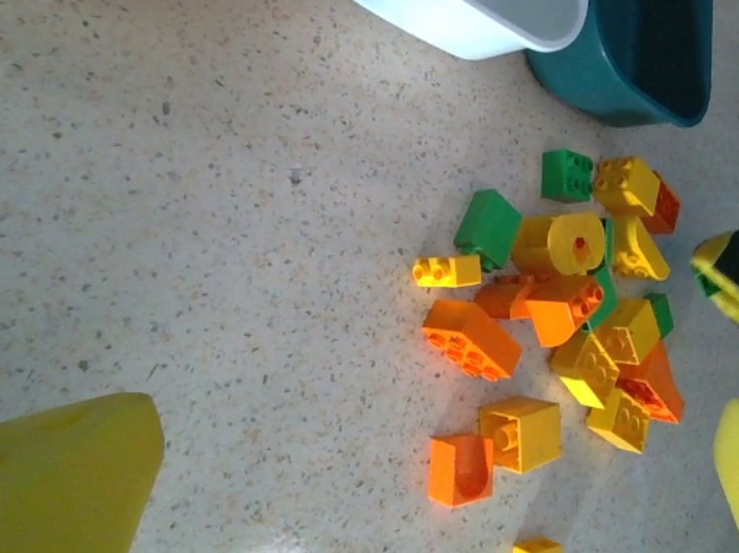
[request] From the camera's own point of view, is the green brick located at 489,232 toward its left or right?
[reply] right
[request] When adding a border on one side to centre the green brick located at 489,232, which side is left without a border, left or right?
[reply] left
